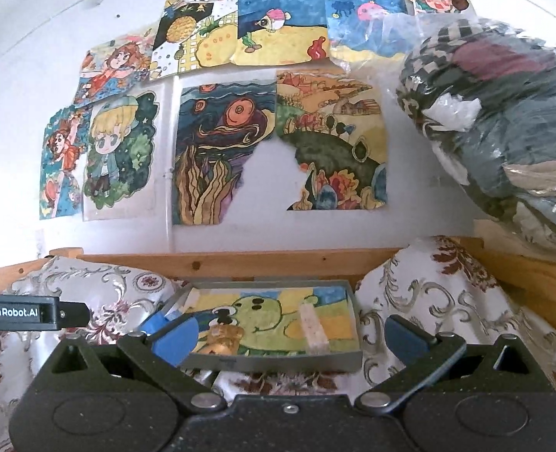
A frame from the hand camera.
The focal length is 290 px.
**Question:** What's the range from the camera to the grey tray @ x=273, y=361?
**Answer:** 35.2 cm

**Question:** What's the range from the camera to the pale snack bar @ x=314, y=327?
**Answer:** 40.5 cm

**Question:** What's the range from the camera to pixel x=127, y=309?
**Answer:** 46.6 cm

**Question:** What's the range from the camera to pixel x=315, y=85?
**Answer:** 66.4 cm

